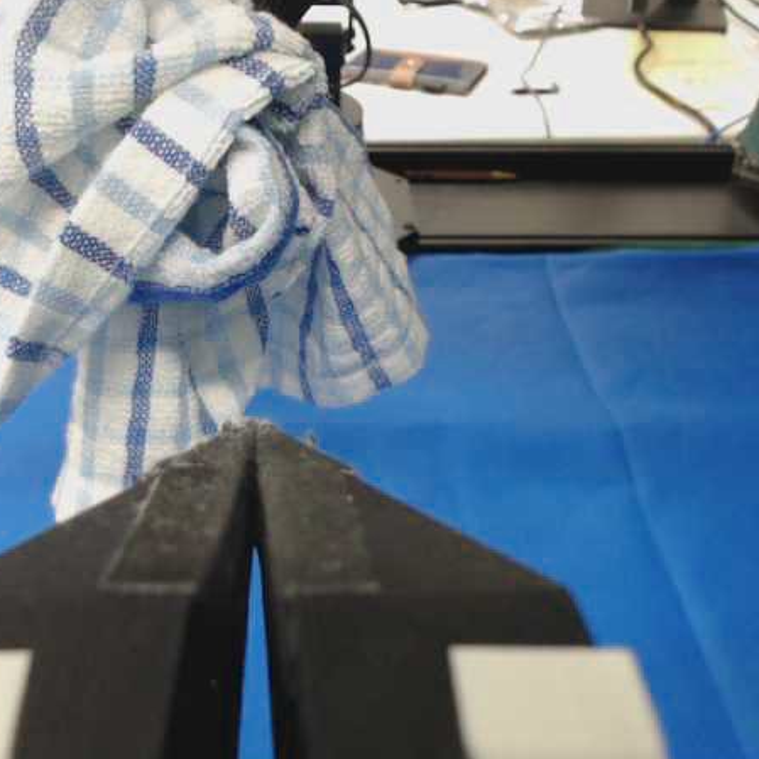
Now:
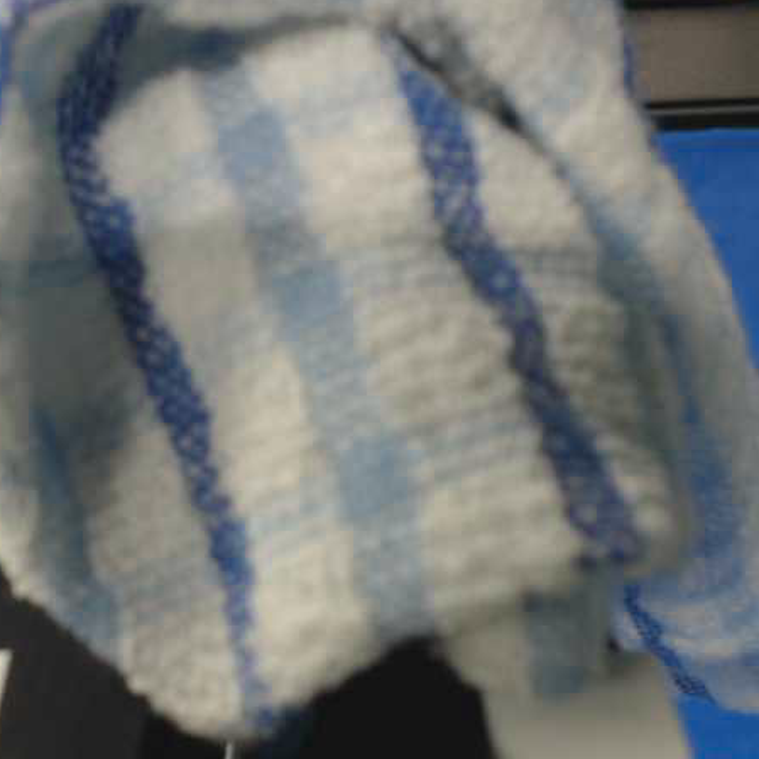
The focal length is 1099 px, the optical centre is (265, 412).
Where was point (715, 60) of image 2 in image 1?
[485, 214]
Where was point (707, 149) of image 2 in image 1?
[471, 265]
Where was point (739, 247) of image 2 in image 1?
[486, 323]
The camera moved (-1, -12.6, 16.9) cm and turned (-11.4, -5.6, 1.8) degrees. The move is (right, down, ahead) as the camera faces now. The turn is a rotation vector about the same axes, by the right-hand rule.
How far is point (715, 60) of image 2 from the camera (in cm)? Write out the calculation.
In image 1: (485, 214)
Lens distortion: small
With the camera's turn undone = (485, 214) rotated by (11.4, 5.6, -1.8) degrees = (606, -41)
Parallax in x = 606 - 715 = -109 px
Pixels from centre = 606 - 265 = 341 px
Depth = (focal length * move right - pixels from centre * move ahead) / parallax = (1099 * (-1) - 341 * 16.9) / (-109) = (-1099 - 5762.9) / (-109) = -6861.9 / (-109) = 63.0 cm
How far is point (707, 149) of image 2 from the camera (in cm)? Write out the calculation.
In image 1: (471, 265)
Lens distortion: small
With the camera's turn undone = (471, 265) rotated by (11.4, 5.6, -1.8) degrees = (590, 18)
Parallax in y = 18 - 149 = -131 px
Pixels from centre = 18 - 412 = -394 px
Depth = (focal length * move down - pixels from centre * move ahead) / parallax = (1099 * (-12.6) - (-394) * 16.9) / (-131) = (-13847.4 - (-6658.6)) / (-131) = -7188.8 / (-131) = 54.9 cm
